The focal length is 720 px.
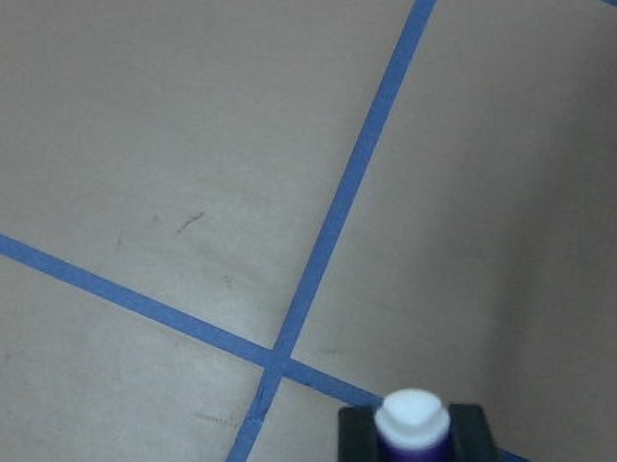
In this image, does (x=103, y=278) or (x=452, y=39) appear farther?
(x=103, y=278)

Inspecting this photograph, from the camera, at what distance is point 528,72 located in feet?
1.180

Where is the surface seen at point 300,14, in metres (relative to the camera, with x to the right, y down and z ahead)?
(-0.004, -0.112, 0.370)

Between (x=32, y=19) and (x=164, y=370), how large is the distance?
19.7 cm

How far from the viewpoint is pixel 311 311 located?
0.381m

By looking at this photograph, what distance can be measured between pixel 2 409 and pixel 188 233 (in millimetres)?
138

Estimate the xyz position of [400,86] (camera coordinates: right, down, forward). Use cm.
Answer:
(4.7, -7.4, 36.7)

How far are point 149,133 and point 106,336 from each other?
0.109 m

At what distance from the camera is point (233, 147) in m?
0.379

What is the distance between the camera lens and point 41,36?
385 mm

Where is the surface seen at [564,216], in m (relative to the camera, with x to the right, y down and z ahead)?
(0.131, -0.007, 0.363)

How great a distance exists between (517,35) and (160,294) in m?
0.229

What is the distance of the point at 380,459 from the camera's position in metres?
0.137

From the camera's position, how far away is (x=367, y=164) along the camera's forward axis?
0.372m

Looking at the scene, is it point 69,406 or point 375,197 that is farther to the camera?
point 69,406

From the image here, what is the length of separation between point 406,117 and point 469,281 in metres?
0.091

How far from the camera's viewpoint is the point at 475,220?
0.368 m

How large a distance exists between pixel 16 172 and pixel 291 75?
0.154 m

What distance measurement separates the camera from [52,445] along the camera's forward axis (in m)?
0.400

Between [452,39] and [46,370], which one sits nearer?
[452,39]

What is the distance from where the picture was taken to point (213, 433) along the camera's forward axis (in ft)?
1.283
